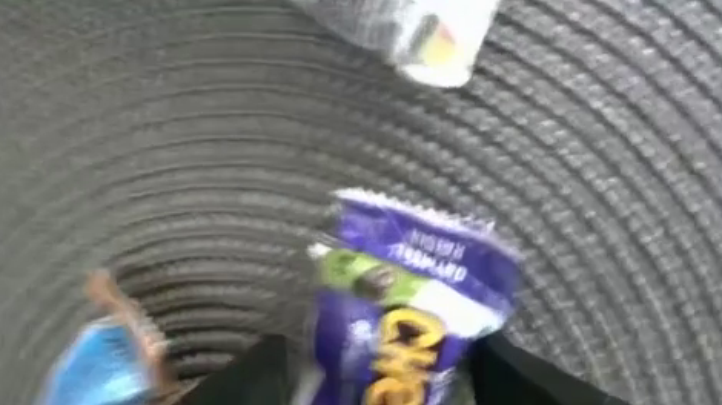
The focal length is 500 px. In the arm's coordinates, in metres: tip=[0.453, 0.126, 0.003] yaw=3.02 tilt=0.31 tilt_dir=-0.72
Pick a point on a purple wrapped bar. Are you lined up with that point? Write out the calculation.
Purple wrapped bar: pixel (395, 359)
Spot straight below the gripper: (380, 354)
Offset right in the image ~ 0.005 m
Offset up in the image ~ 0.005 m
Image right, in the arm's axes = (cos(yaw), sin(yaw)) = (cos(3.02), sin(3.02)) = (-0.993, 0.121)
Image up, in the arm's axes = (-sin(yaw), cos(yaw)) = (-0.121, -0.993)
Move = offset right * image right + offset up * image up = 0.005 * (-0.993, 0.121) + 0.005 * (-0.121, -0.993) = (-0.006, -0.004) m
New position = tip + move = (0.453, 0.126) + (-0.006, -0.004) = (0.447, 0.122) m
Distance to move = sqrt((-0.006)**2 + (-0.004)**2) = 0.007 m
Lined up (within 0.02 m)? 0.007 < 0.02, so yes
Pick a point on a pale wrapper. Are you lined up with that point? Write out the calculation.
Pale wrapper: pixel (410, 26)
Spot straight below the gripper: (380, 354)
Offset right in the image ~ 0.004 m
Offset up in the image ~ 0.066 m
Image right, in the arm's axes = (cos(yaw), sin(yaw)) = (cos(3.02), sin(3.02)) = (-0.993, 0.121)
Image up, in the arm's axes = (-sin(yaw), cos(yaw)) = (-0.121, -0.993)
Move = offset right * image right + offset up * image up = 0.004 * (-0.993, 0.121) + 0.066 * (-0.121, -0.993) = (-0.012, -0.065) m
New position = tip + move = (0.453, 0.126) + (-0.012, -0.065) = (0.441, 0.061) m
Distance to move = sqrt((-0.012)**2 + (-0.065)**2) = 0.066 m
Lined up (within 0.02 m)? 0.066 >= 0.02, so no
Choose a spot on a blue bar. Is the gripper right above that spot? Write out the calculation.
Blue bar: pixel (88, 393)
Spot straight below the gripper: (380, 354)
Offset right in the image ~ -0.062 m
Offset up in the image ~ -0.010 m
Image right, in the arm's axes = (cos(yaw), sin(yaw)) = (cos(3.02), sin(3.02)) = (-0.993, 0.121)
Image up, in the arm's axes = (-sin(yaw), cos(yaw)) = (-0.121, -0.993)
Move = offset right * image right + offset up * image up = -0.062 * (-0.993, 0.121) + (-0.010) * (-0.121, -0.993) = (0.063, 0.002) m
New position = tip + move = (0.453, 0.126) + (0.063, 0.002) = (0.516, 0.128) m
Distance to move = sqrt(0.063**2 + 0.002**2) = 0.063 m
Lined up (within 0.02 m)? 0.063 >= 0.02, so no
